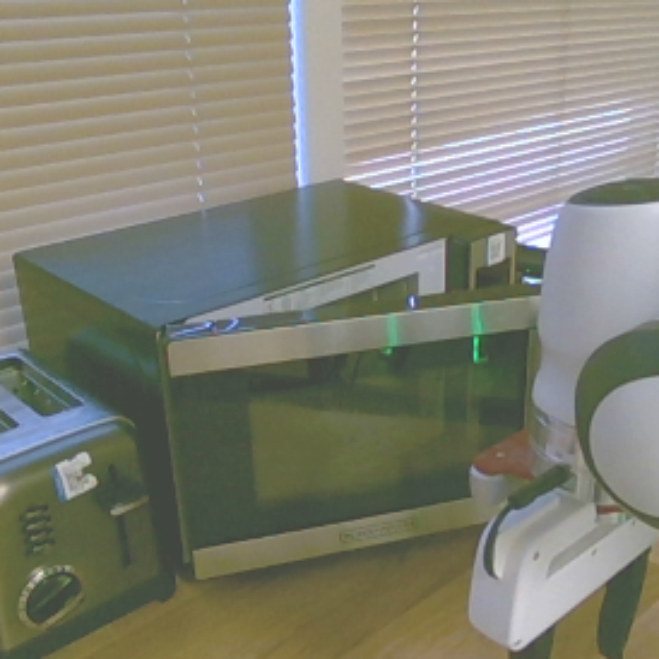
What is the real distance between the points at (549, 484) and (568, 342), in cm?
8.4
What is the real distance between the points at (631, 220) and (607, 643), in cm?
33.6
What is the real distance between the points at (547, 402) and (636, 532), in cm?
12.5
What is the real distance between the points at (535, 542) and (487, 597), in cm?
4.6
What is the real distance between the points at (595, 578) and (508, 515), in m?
0.097
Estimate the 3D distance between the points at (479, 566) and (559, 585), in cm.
5.2
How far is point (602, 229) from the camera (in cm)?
49.3
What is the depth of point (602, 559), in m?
0.587
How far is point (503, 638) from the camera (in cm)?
53.9
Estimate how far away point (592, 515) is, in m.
0.560
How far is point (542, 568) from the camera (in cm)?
53.7
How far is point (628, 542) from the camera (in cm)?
60.7
